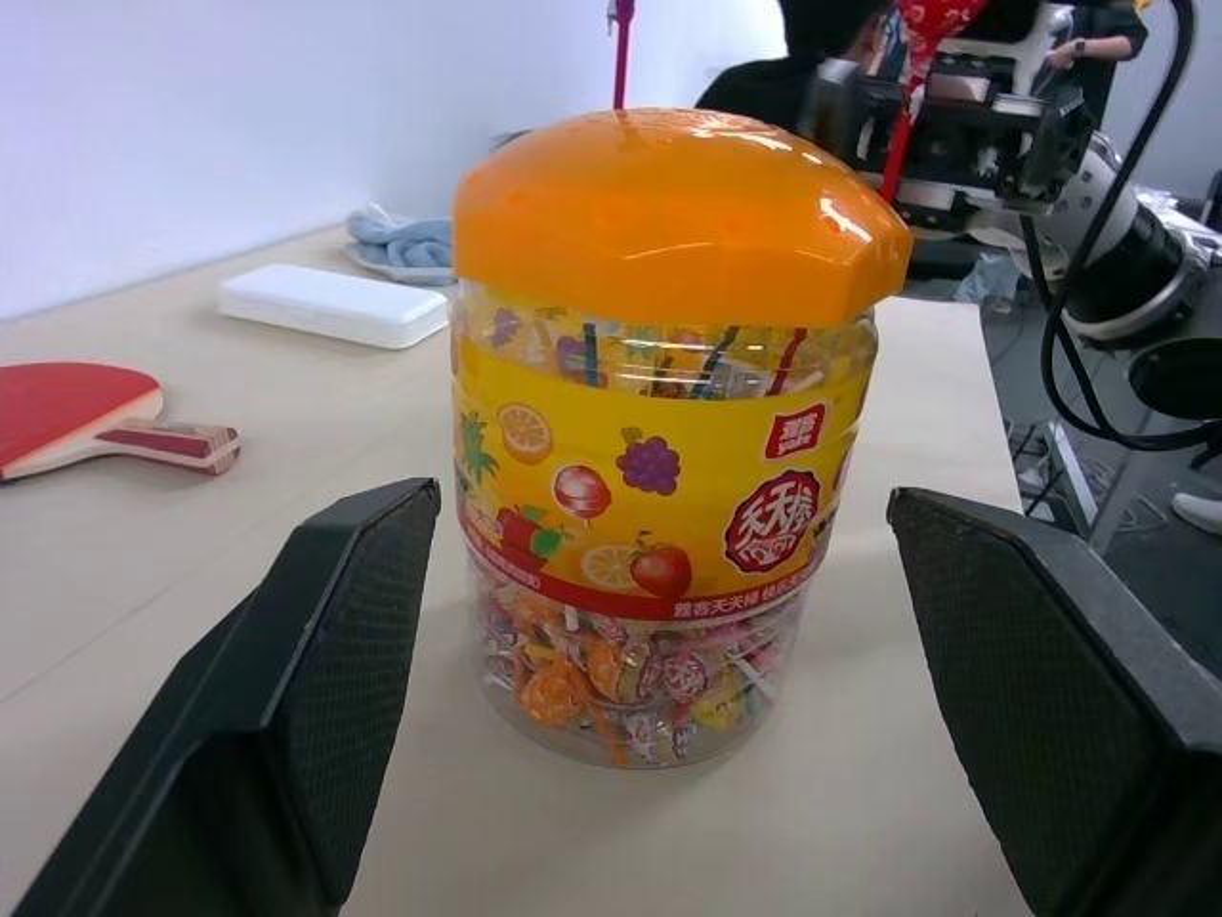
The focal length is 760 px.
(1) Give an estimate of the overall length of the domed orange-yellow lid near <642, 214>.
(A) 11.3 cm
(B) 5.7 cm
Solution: A
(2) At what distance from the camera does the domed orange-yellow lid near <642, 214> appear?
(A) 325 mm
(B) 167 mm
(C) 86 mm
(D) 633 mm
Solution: B
